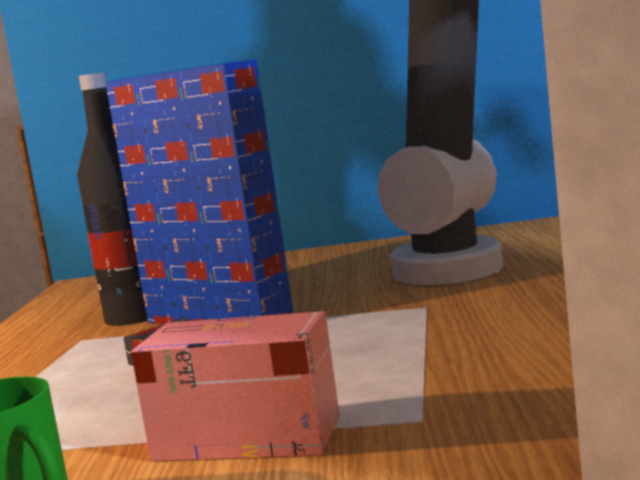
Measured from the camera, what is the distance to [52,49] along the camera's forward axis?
4.484 ft

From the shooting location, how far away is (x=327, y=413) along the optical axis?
0.666 m

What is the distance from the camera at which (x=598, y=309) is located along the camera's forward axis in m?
0.504

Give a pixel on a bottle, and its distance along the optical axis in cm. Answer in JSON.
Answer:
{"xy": [108, 211], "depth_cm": 105.7}

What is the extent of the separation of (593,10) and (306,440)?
349mm

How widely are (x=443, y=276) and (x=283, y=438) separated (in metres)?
0.457

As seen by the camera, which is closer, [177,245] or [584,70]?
[584,70]

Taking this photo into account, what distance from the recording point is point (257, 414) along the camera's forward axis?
64.2cm

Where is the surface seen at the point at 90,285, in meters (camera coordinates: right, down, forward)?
(-0.346, 0.069, 1.349)

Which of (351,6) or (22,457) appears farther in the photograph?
(351,6)

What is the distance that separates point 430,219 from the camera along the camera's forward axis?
3.450 feet

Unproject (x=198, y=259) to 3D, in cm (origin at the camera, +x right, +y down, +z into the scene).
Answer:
(-13.6, 2.2, 100.2)

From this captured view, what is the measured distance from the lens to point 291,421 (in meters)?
0.637

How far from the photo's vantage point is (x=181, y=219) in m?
1.003

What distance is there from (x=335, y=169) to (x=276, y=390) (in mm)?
790

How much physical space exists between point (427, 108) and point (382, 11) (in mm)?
362

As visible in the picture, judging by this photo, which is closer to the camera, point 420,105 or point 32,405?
point 32,405

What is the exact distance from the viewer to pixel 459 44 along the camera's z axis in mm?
1018
